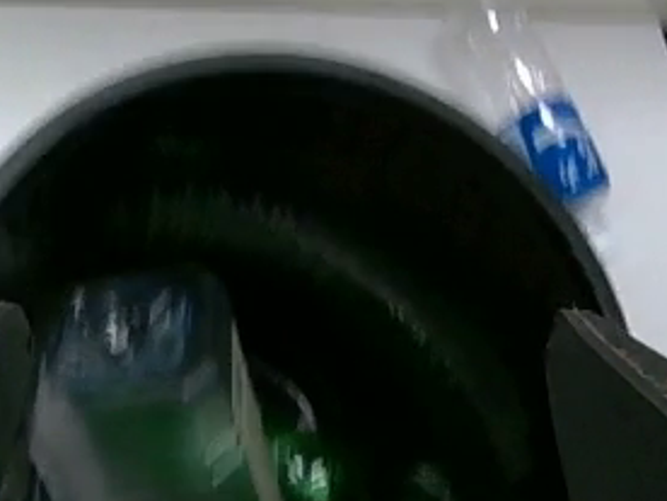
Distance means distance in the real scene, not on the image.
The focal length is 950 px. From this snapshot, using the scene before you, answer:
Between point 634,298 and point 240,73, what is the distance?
0.417 meters

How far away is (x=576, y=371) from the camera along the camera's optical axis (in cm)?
13.5

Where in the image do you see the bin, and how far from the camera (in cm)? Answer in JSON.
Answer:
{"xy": [288, 73], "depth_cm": 37.4}

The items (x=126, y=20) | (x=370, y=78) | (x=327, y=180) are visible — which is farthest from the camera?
(x=126, y=20)

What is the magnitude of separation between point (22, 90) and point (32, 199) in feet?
1.040

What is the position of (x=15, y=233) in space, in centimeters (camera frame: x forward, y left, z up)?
(32.7, 11.0, 0.6)

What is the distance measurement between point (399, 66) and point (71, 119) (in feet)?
1.372

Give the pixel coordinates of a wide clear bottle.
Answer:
(155, 456)

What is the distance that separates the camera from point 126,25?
655 mm

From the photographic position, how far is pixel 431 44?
721 mm

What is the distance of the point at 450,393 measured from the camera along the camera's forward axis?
18.36 inches

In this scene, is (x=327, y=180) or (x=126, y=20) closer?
(x=327, y=180)

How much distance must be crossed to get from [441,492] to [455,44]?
380 millimetres

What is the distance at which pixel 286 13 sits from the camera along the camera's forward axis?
696 mm

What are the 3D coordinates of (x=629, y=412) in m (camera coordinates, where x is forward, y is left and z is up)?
(0.111, -0.034, -0.019)

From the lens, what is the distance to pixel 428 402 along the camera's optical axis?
0.481 metres

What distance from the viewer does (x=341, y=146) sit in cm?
41.2

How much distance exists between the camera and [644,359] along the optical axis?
0.118m
